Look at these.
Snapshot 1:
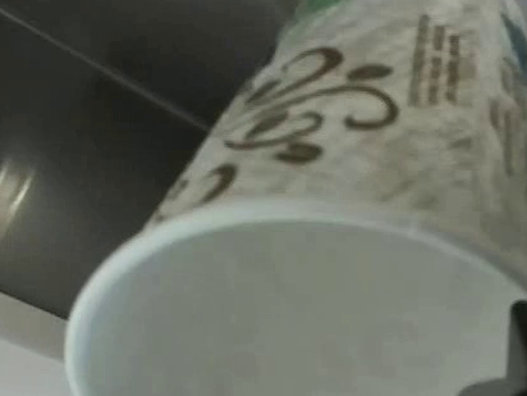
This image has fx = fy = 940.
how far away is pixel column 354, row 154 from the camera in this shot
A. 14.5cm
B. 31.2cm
A
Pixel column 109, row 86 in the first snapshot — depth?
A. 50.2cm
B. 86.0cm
A
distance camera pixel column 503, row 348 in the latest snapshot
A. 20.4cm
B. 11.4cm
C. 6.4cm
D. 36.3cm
A
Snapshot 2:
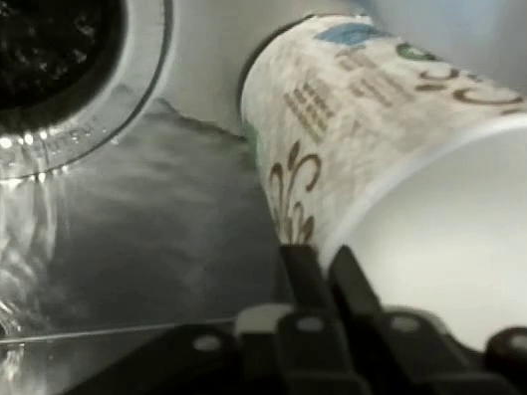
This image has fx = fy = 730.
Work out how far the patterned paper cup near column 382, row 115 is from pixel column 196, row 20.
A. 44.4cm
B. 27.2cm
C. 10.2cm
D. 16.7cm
C
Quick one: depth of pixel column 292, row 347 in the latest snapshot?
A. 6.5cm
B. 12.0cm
B
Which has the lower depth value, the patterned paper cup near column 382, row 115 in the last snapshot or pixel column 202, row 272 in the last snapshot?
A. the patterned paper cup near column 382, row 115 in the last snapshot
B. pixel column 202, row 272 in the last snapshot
A
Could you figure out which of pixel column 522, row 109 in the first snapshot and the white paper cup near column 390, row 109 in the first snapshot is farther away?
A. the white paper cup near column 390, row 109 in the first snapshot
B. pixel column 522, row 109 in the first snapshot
B
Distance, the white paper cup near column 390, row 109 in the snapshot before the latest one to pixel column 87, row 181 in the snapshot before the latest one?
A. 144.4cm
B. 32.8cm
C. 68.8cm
B
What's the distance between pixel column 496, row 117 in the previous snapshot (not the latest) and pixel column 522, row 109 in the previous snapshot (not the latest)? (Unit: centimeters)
1.8cm
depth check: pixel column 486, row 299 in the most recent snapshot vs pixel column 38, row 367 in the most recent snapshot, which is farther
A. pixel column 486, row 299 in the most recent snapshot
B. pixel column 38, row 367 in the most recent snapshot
B
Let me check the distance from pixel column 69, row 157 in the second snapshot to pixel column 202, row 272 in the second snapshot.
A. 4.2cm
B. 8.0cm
B
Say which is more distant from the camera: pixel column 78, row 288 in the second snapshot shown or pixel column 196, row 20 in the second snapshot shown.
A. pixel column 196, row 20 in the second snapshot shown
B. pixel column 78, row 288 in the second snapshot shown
B
